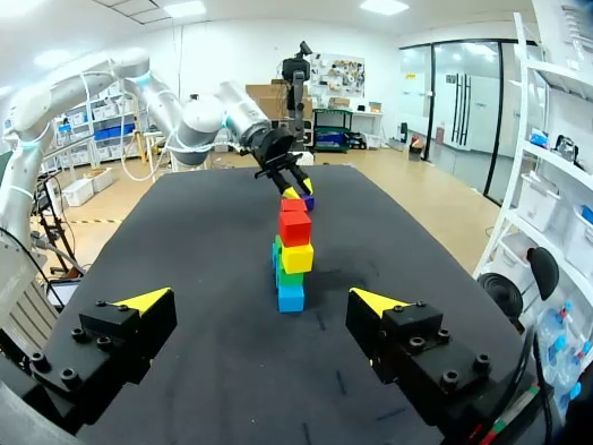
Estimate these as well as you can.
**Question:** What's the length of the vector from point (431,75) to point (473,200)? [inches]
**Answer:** 100.1

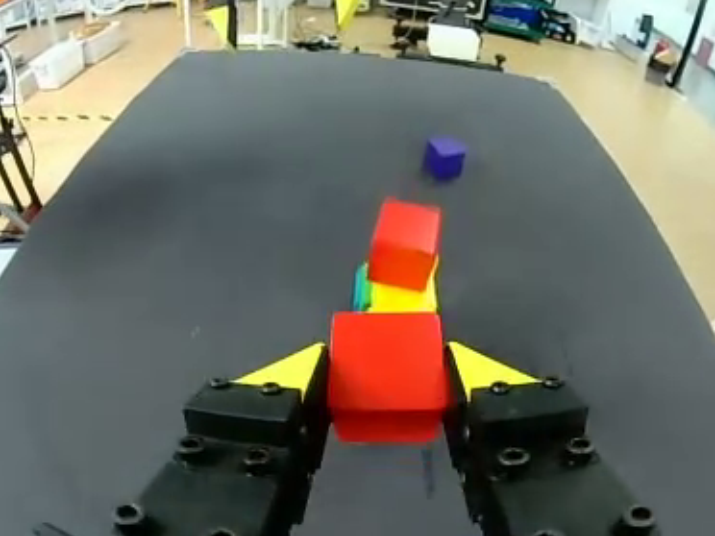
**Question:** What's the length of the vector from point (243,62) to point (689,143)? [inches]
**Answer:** 124.1

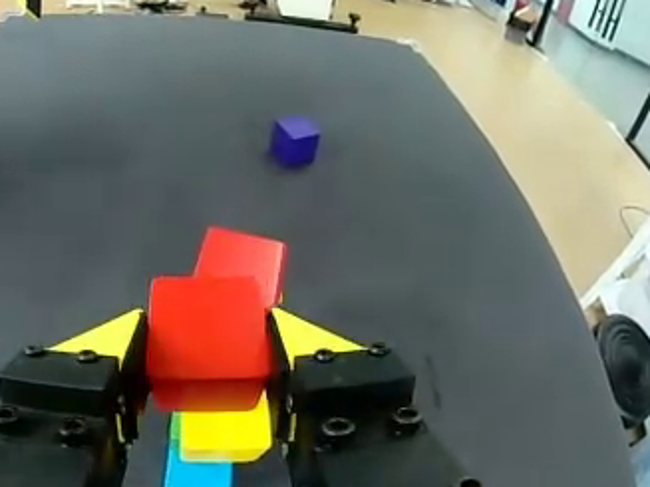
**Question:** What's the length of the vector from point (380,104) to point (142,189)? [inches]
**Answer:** 11.8

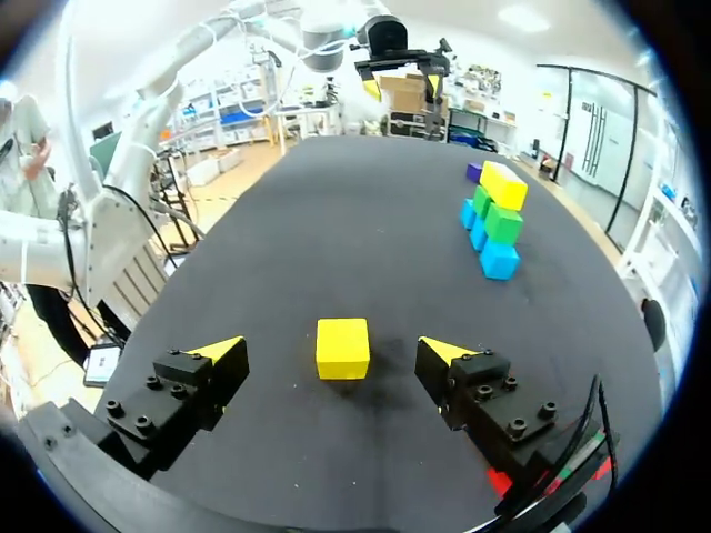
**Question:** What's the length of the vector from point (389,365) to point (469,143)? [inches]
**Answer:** 170.7

